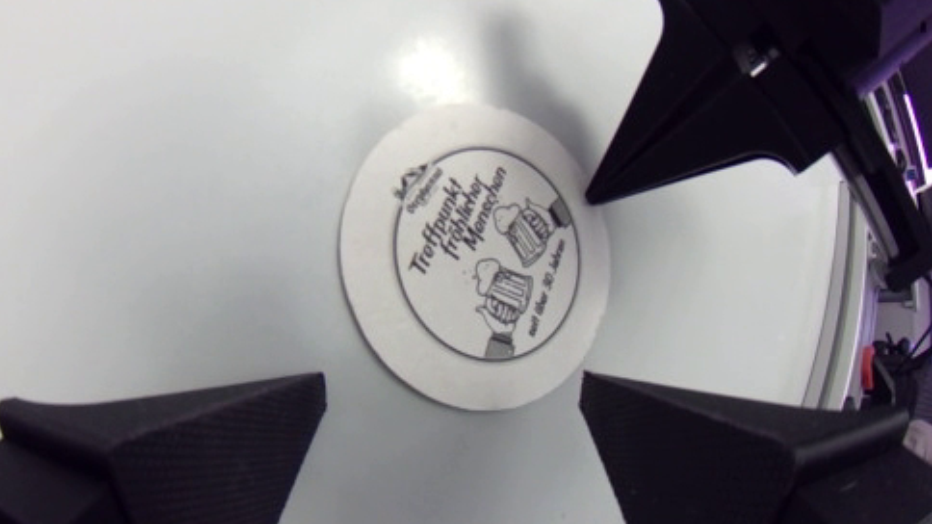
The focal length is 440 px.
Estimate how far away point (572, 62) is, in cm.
16.8
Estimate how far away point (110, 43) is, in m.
0.094
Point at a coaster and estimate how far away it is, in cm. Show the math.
Location: (476, 261)
Edge pixels: (473, 106), (473, 409)
Size in pixels = 409 - 106 = 303 px
Actual size ~ 10.1 cm
Distance = focal length * actual size / size in pixels = 440 * 10.1 / 303 = 14.7 cm
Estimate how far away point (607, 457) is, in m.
0.094
